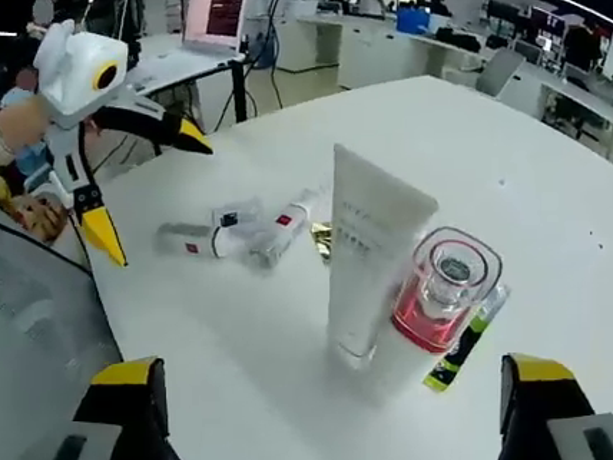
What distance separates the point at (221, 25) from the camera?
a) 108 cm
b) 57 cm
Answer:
b)
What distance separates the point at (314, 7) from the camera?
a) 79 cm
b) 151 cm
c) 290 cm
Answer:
c)
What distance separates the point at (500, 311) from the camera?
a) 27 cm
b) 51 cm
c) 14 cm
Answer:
a)
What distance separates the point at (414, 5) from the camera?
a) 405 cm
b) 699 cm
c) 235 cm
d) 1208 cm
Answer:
a)
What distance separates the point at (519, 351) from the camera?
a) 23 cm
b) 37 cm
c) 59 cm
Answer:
a)
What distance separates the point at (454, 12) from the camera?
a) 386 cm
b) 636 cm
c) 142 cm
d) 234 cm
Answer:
a)
